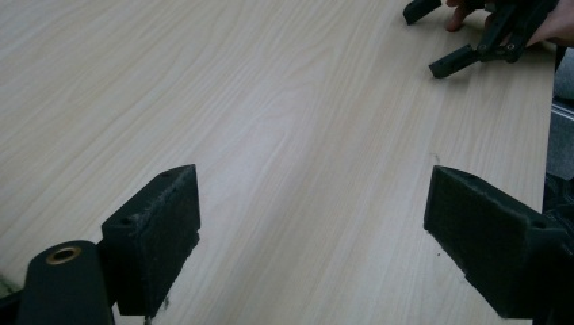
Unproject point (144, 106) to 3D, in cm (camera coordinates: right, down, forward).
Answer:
(-13.3, -5.2, 27.2)

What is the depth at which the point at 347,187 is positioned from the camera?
0.248m

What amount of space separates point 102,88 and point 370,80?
26.6 cm

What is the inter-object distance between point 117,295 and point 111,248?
12 millimetres

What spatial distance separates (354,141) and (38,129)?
27.9cm

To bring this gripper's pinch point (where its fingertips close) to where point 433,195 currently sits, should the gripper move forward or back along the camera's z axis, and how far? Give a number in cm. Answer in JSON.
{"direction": "back", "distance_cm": 2.1}

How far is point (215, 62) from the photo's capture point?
0.994 ft

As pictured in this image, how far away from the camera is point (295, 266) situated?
0.217 metres

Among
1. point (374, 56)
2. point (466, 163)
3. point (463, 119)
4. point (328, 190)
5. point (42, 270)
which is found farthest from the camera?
point (374, 56)

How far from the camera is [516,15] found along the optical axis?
268 millimetres

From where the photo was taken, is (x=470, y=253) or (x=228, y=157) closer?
(x=470, y=253)

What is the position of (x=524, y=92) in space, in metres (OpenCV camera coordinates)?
(0.257, -0.076, 0.315)

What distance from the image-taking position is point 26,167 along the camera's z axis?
23.8 cm

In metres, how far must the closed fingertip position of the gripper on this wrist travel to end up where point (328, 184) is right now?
0.137

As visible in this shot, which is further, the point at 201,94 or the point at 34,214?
the point at 201,94

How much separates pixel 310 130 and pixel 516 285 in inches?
8.52

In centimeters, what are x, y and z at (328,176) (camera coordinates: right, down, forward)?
(3.5, 1.2, 25.2)

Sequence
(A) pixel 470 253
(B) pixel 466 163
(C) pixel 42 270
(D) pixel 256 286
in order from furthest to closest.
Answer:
(B) pixel 466 163, (D) pixel 256 286, (A) pixel 470 253, (C) pixel 42 270

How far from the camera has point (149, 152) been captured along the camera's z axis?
250 millimetres

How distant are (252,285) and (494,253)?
0.170 metres

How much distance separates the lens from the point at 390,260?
0.732ft

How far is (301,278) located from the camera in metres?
0.213

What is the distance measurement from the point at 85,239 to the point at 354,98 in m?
0.261

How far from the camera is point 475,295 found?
0.708ft

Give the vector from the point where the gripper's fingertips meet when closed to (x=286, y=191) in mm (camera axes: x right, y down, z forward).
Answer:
(-10, 16, 129)

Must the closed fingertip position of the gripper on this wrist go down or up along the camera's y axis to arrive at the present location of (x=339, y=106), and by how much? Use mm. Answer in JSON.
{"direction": "up", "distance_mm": 63}

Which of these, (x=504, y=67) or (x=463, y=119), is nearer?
(x=463, y=119)
